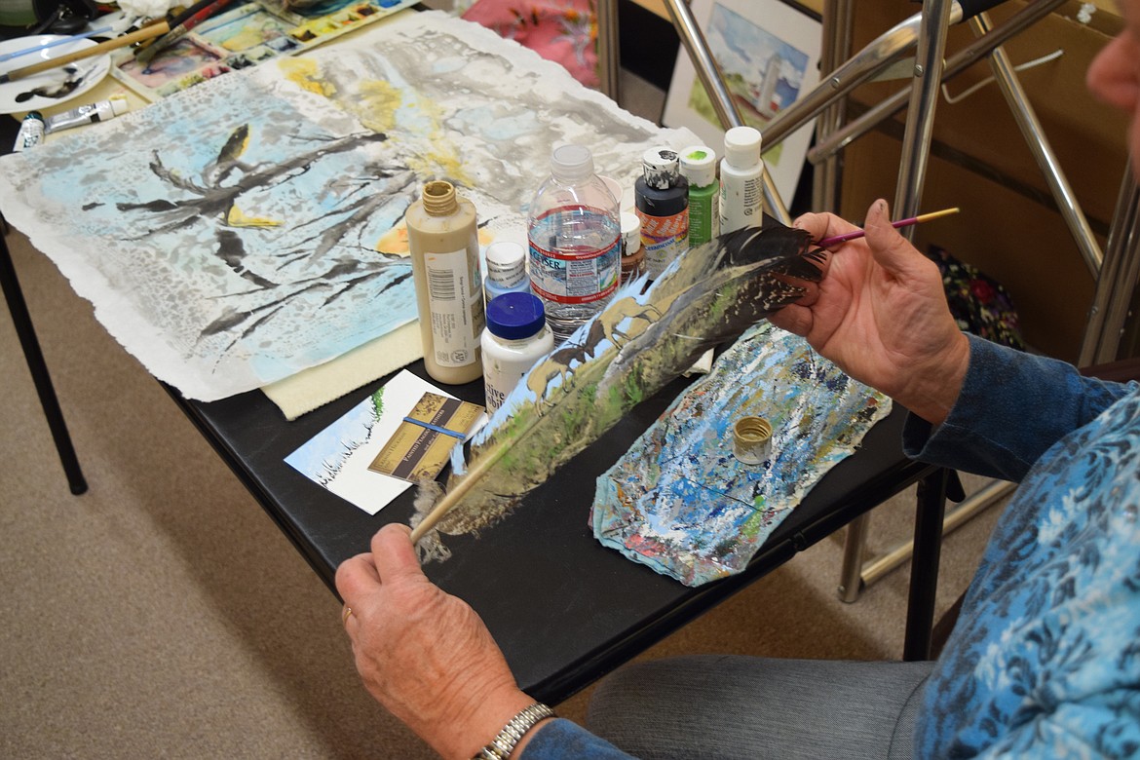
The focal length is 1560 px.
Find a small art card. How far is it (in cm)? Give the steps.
Pixel: (367, 443)
Opposite edges: (320, 484), (434, 387)
Apparent size = √((434 - 320)² + (484 - 387)²) = 150 px
Physical size ≈ 12.4 cm
Distance = focal length × physical size / apparent size = 1560 × 12.4 / 150 = 129.0 cm
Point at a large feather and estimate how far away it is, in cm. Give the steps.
Pixel: (618, 368)
Opposite edges: (413, 536), (803, 231)
Apparent size = √((803 - 413)² + (536 - 231)²) = 495 px
Physical size ≈ 37.6 cm
Distance = focal length × physical size / apparent size = 1560 × 37.6 / 495 = 118.5 cm
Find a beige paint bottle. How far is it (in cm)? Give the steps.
Pixel: (446, 283)
Opposite edges: (437, 180), (457, 383)
Apparent size = √((457 - 437)² + (383 - 180)²) = 204 px
Physical size ≈ 16.6 cm
Distance = focal length × physical size / apparent size = 1560 × 16.6 / 204 = 126.9 cm
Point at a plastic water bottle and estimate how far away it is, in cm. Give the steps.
Pixel: (572, 241)
Opposite edges: (565, 338), (575, 145)
Apparent size = √((575 - 565)² + (338 - 145)²) = 193 px
Physical size ≈ 16.3 cm
Distance = focal length × physical size / apparent size = 1560 × 16.3 / 193 = 131.8 cm
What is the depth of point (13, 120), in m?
1.71
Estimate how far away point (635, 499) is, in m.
1.22
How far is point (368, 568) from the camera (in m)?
1.15
